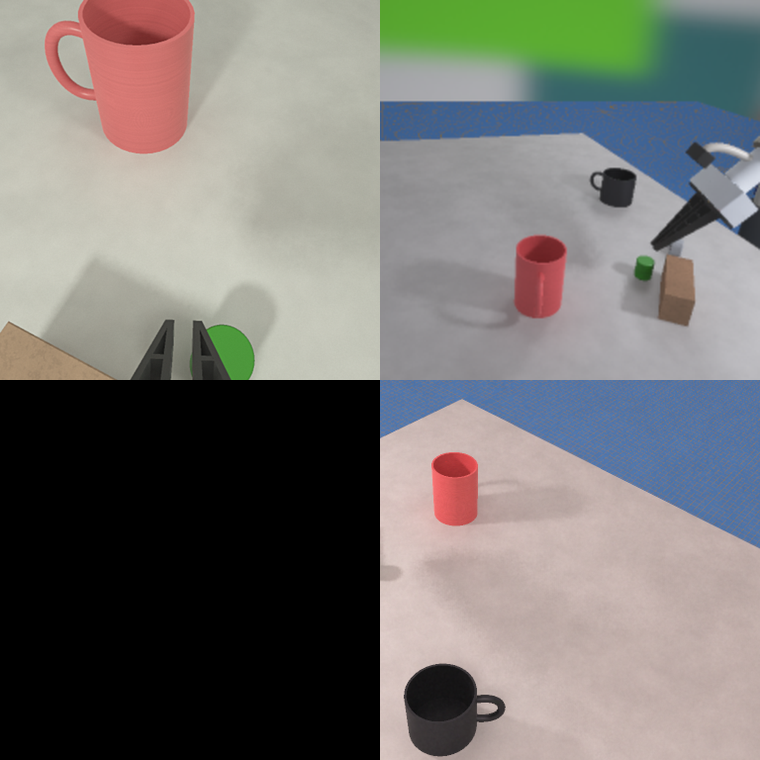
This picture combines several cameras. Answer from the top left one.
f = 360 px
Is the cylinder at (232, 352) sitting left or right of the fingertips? Right, no doubt.
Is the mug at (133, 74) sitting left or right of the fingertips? Left, no doubt.
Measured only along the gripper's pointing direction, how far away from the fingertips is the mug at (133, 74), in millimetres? About 104 millimetres along the axis.
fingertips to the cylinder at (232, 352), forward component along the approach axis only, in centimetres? Roughly 3.5 centimetres ahead of the tips.
